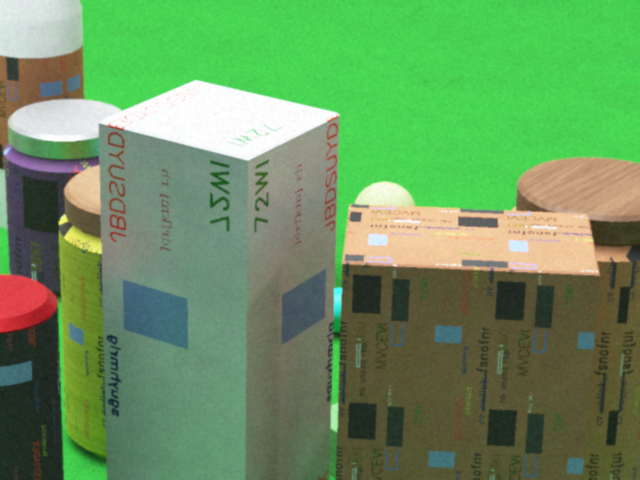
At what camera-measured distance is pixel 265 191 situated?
745 millimetres

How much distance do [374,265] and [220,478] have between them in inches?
5.17

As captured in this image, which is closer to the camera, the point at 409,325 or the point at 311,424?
the point at 409,325

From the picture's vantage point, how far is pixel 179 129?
29.80 inches

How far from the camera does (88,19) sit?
162.9 cm

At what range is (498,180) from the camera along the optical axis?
1.292 metres

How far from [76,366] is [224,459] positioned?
150mm

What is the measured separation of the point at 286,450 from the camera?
2.649 ft

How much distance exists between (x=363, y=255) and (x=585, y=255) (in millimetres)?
86

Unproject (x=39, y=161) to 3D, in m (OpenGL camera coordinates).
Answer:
(-0.159, 0.044, -1.068)

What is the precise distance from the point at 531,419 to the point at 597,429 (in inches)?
5.68

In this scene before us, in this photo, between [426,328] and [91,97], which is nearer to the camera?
[426,328]

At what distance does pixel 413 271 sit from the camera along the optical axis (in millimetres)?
718

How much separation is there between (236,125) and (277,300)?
0.241 feet

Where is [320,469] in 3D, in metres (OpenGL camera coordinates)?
(0.000, -0.102, -0.838)

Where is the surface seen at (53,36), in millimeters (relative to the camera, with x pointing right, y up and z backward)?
(-161, 123, -1142)

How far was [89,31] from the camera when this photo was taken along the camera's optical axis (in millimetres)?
1596

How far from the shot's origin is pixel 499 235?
747 mm

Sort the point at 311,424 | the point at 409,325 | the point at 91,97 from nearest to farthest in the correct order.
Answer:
the point at 409,325
the point at 311,424
the point at 91,97

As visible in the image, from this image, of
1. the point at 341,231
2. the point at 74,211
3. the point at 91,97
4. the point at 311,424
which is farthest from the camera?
the point at 91,97

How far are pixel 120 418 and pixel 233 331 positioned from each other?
0.083 meters

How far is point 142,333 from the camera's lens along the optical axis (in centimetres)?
78.9

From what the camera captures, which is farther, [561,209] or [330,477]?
[330,477]
